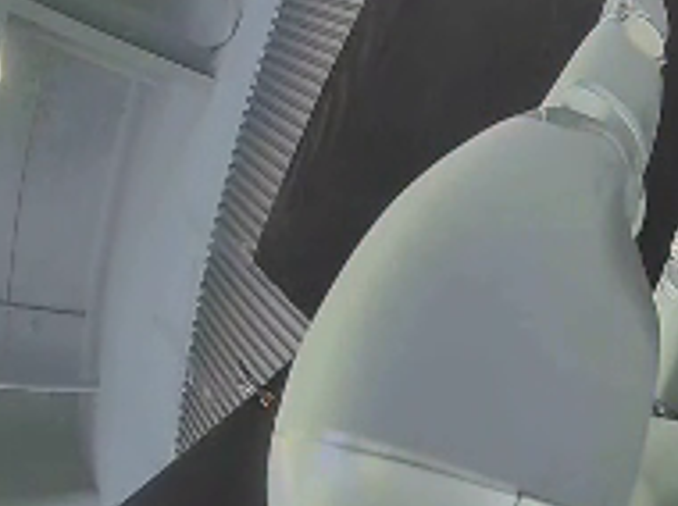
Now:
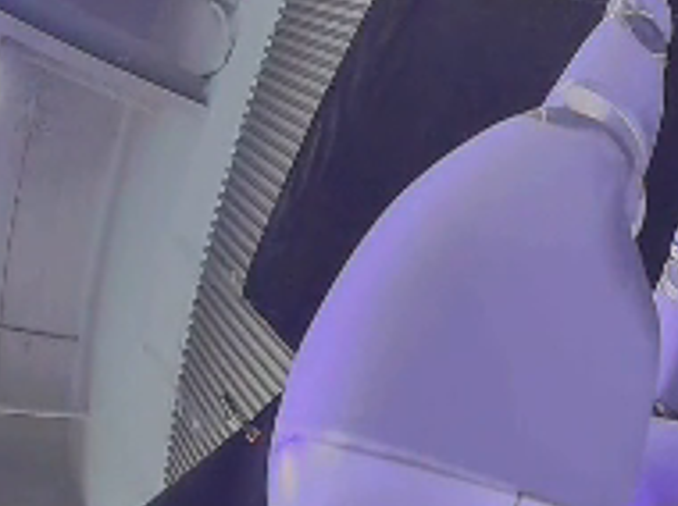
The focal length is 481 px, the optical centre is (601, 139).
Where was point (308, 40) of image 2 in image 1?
[317, 12]
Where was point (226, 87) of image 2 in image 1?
[233, 59]
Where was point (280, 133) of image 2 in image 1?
[290, 105]
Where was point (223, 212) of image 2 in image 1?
[232, 182]
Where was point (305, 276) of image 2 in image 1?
[316, 242]
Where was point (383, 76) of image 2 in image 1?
[393, 45]
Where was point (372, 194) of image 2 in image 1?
[383, 160]
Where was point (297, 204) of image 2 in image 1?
[308, 173]
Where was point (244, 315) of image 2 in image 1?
[255, 283]
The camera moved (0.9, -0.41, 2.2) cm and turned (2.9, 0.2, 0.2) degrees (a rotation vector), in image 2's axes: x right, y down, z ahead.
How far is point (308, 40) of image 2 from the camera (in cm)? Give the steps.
Same point in image 1: (317, 12)
Lens distortion: too large to triangulate
Depth ≈ 118.7 cm
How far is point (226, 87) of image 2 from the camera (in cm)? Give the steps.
Same point in image 1: (233, 59)
Lens distortion: too large to triangulate
Depth ≈ 133.1 cm
